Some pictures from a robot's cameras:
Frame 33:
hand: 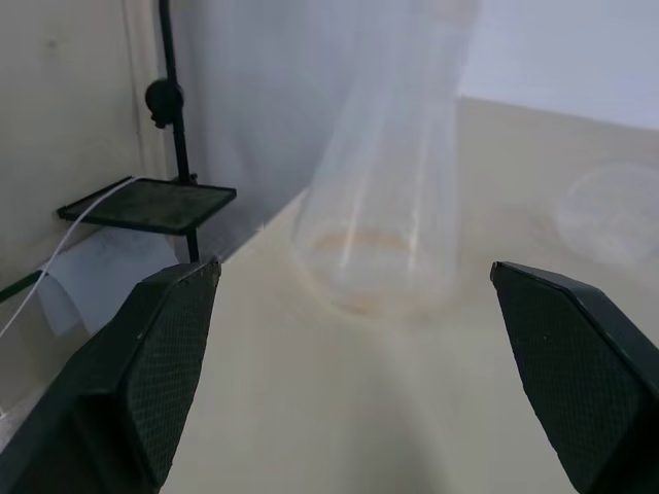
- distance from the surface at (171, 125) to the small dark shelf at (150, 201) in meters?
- 0.212m
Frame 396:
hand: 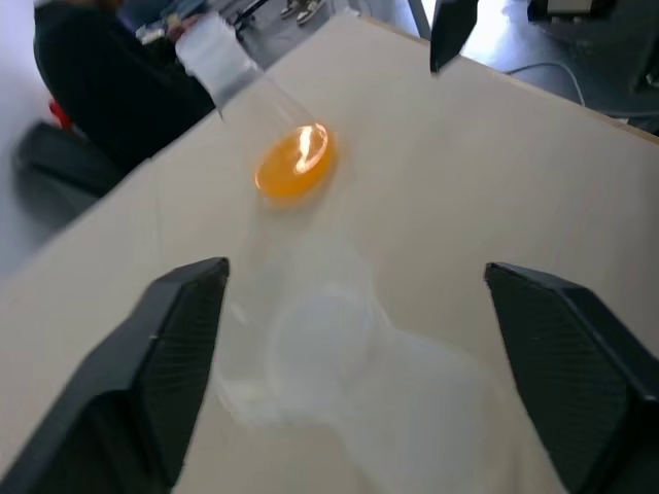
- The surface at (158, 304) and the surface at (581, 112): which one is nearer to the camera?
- The surface at (158, 304)
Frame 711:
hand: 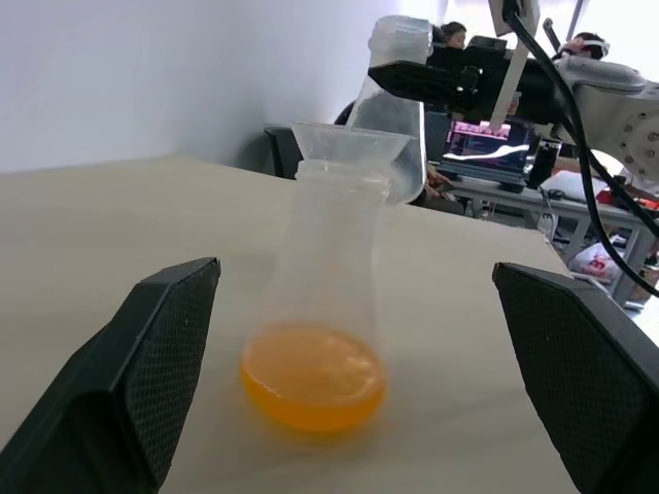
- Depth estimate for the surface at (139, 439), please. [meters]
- 0.061m
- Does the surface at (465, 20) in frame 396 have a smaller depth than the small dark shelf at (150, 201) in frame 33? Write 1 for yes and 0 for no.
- 1
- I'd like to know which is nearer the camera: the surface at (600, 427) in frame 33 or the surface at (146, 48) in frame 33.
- The surface at (600, 427) in frame 33
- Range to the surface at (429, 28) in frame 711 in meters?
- 0.315m
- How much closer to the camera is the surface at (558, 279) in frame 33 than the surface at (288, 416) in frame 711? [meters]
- 0.131m
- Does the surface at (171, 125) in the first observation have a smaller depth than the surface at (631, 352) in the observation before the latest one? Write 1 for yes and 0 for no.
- 0
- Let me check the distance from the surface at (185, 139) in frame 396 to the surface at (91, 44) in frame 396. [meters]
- 0.377m
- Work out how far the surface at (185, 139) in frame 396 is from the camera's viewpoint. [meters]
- 0.744m
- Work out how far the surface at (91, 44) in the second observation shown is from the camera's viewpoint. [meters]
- 0.875m
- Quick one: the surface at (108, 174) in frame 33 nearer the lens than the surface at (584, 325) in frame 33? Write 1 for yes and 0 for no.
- 0
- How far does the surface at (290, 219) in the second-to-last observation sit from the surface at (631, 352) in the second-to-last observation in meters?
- 0.379m
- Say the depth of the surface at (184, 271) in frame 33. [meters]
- 0.085m
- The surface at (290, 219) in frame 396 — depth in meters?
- 0.428m
